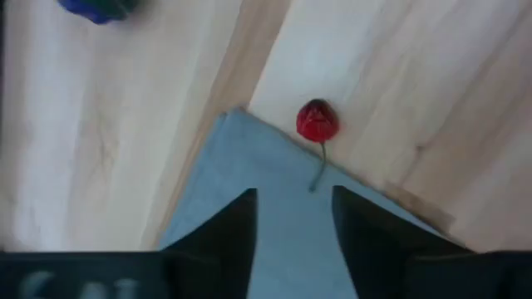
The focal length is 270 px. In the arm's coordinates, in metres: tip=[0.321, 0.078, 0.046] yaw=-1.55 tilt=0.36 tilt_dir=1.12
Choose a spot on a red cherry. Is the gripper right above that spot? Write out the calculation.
Red cherry: pixel (317, 122)
Spot straight below the gripper: (315, 167)
Error right in the picture: about 0.002 m
Error up in the picture: about 0.027 m
Picture right, in the arm's axes = (cos(yaw), sin(yaw)) = (cos(-1.55), sin(-1.55)) = (0.021, -1.000)
Picture up, in the arm's axes = (-sin(yaw), cos(yaw)) = (1.000, 0.021)
Move = error right * picture right + error up * picture up = 0.002 * (0.021, -1.000) + 0.027 * (1.000, 0.021) = (0.027, -0.001) m
New position = tip + move = (0.321, 0.078) + (0.027, -0.001) = (0.348, 0.077) m
Length of the move = sqrt(0.027^2 + (-0.001)^2) = 0.027 m
Lined up (within 0.02 m)? 0.027 >= 0.02, so no
